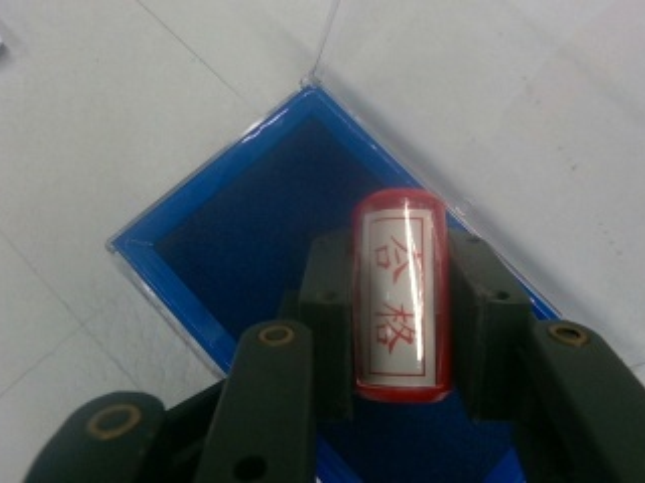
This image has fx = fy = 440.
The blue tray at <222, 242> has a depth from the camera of 0.14m.
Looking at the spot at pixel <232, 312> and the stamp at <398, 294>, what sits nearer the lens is the stamp at <398, 294>.
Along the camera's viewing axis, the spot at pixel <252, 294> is 0.13m out.
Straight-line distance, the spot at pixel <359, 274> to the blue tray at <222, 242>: 0.06m.
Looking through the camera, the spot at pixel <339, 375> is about 0.08m away.
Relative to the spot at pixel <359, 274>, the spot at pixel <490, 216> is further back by 0.06m.
